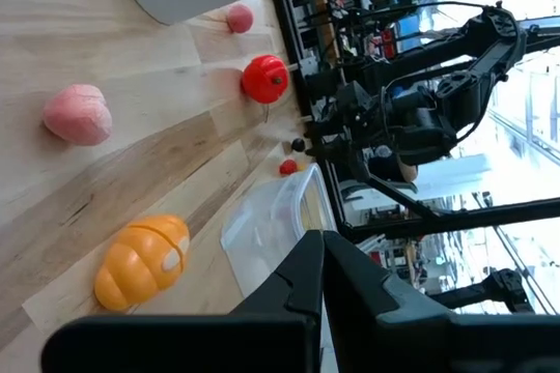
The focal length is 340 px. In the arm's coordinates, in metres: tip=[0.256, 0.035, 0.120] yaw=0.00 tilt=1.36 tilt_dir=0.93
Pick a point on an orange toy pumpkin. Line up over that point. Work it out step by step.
Orange toy pumpkin: at (143, 265)
Going straight down, the gripper lands at: (27, 288)
Error right in the image ≈ 0.041 m
Error up in the image ≈ 0.021 m
Image right, in the arm's axes = (cos(yaw), sin(yaw)) = (cos(0.00), sin(0.00)) = (1.000, 0.000)
Image up, in the arm's axes = (-sin(yaw), cos(yaw)) = (0.000, 1.000)
Move = error right × image right + error up × image up = 0.041 × (1.000, 0.000) + 0.021 × (0.000, 1.000) = (0.041, 0.021) m
Goal = tip + move = (0.256, 0.035) + (0.041, 0.021) = (0.297, 0.056) m
Distance to move = √(0.041² + 0.021²) = 0.046 m
Lined up before the move (within 0.02 m)? 0.046 ≥ 0.02, so no
